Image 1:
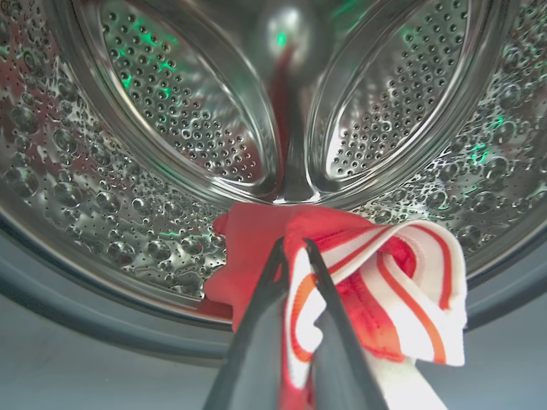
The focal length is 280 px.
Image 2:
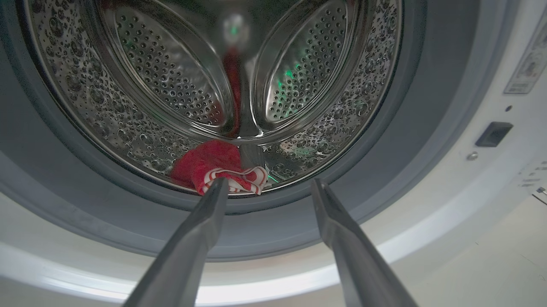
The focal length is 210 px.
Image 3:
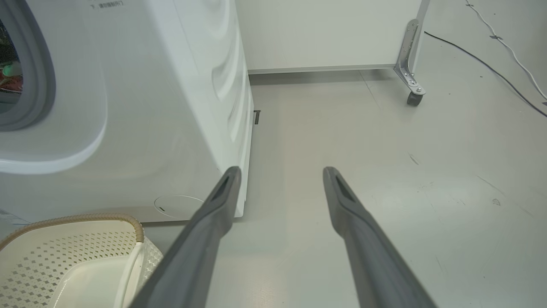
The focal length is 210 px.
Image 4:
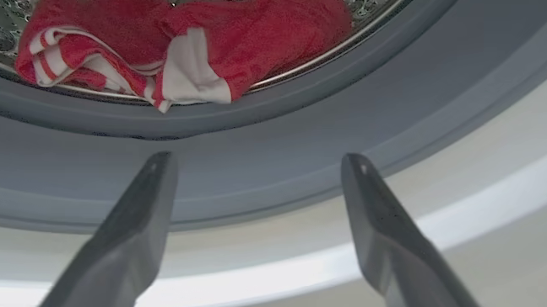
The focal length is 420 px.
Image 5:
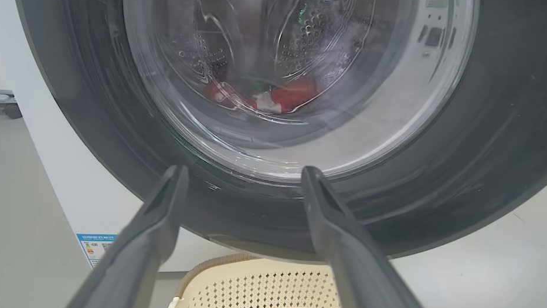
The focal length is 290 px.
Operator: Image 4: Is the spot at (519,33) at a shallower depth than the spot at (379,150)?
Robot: Yes
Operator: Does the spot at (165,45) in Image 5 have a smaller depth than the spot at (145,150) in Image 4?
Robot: No
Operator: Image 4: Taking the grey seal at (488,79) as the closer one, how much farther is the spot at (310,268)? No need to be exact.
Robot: Approximately 4 inches
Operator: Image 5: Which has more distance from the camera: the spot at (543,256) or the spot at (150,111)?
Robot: The spot at (543,256)
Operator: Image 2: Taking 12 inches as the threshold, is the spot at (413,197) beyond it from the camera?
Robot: No
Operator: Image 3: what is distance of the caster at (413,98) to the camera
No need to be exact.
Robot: Approximately 27 inches
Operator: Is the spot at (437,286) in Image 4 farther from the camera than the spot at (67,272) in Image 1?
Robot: No
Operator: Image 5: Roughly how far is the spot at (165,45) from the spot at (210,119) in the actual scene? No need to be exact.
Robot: Approximately 4 inches
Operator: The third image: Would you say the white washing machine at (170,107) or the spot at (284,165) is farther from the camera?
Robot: The spot at (284,165)
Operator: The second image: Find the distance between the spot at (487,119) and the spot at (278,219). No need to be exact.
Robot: Approximately 7 inches
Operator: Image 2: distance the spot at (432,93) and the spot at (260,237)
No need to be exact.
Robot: Approximately 7 inches
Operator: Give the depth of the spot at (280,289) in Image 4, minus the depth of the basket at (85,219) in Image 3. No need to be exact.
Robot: -3 inches
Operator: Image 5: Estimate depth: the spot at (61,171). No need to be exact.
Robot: Approximately 14 inches
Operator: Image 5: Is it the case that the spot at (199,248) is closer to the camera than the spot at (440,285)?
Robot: Yes
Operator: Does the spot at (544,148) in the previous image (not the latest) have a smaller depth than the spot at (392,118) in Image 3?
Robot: Yes
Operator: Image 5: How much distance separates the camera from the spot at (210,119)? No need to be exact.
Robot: Approximately 14 inches
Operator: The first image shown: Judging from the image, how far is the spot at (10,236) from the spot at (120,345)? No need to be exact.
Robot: Approximately 3 inches
